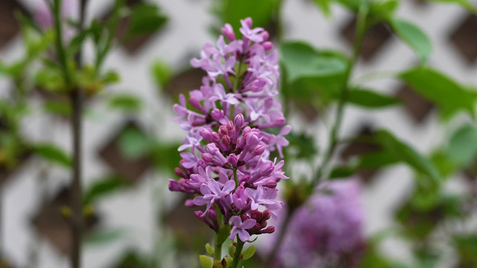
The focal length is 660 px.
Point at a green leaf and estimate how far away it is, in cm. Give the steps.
Position in the image: (308, 61)
Edge pixels: (281, 56), (345, 69)
Span in pixels = √((345 − 281)² + (69 − 56)²) = 65 px
Real span ≈ 3.9 cm
Depth = focal length × real span ÷ span in pixels = 660 × 3.9 ÷ 65 = 39.6 cm
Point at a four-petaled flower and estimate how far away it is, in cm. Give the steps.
Position in the image: (213, 193)
Edge pixels: (194, 204), (234, 181)
Span in pixels = √((234 − 194)² + (204 − 181)²) = 46 px
Real span ≈ 2.0 cm
Depth = focal length × real span ÷ span in pixels = 660 × 2.0 ÷ 46 = 28.7 cm
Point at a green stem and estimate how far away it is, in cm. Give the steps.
Position in the image: (343, 94)
Edge pixels: (317, 184), (366, 5)
Span in pixels = √((366 − 317)² + (184 − 5)²) = 186 px
Real span ≈ 12.5 cm
Depth = focal length × real span ÷ span in pixels = 660 × 12.5 ÷ 186 = 44.4 cm
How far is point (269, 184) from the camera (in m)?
0.28
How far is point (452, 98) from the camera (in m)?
0.42
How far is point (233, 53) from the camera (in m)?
0.31
